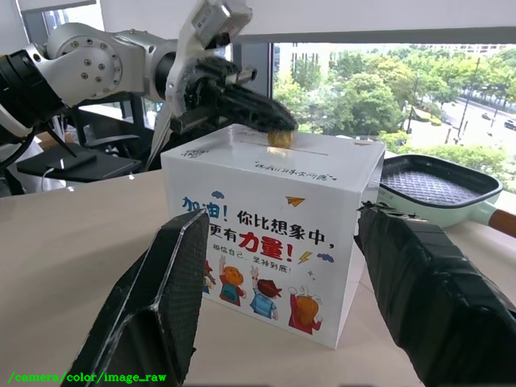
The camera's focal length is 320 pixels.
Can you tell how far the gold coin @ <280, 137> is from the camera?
The depth is 28.1 cm.
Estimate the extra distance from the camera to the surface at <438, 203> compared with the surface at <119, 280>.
Something like 32.2 cm.
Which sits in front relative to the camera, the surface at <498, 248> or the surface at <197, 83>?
The nearer one is the surface at <197, 83>.
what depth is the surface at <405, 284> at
It's 7.2 cm away.
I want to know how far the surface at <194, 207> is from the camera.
27.4 cm.
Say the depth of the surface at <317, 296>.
23.7 cm or so.
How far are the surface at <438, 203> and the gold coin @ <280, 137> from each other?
~24.1 cm
